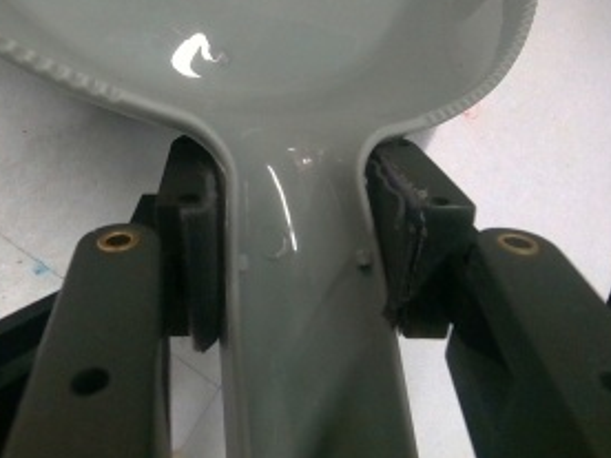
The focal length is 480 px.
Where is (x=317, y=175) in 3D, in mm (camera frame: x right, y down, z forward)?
(2, -10, 93)

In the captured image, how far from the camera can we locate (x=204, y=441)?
0.113m

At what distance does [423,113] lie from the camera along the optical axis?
0.099 m

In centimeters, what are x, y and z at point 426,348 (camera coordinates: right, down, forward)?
(3.4, 3.4, 14.3)

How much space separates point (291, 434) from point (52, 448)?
39 mm

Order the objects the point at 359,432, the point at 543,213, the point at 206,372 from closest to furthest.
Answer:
the point at 359,432
the point at 206,372
the point at 543,213

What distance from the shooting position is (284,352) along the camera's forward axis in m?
0.080

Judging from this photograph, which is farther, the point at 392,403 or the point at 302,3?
the point at 302,3

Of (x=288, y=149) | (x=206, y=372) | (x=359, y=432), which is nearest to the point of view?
(x=359, y=432)

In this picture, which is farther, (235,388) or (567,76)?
(567,76)

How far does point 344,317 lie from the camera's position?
83mm

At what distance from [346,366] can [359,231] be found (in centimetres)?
2.4

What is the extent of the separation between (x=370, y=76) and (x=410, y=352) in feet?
0.255

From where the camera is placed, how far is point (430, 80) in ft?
0.377

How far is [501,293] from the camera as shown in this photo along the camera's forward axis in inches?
2.75

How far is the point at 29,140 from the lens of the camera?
10.3cm

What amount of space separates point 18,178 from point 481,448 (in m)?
0.104

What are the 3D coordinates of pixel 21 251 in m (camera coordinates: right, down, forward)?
(-0.062, 0.005, 0.100)

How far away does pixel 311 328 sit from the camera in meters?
0.082

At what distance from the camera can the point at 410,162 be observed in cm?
9.2

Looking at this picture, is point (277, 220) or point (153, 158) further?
point (153, 158)
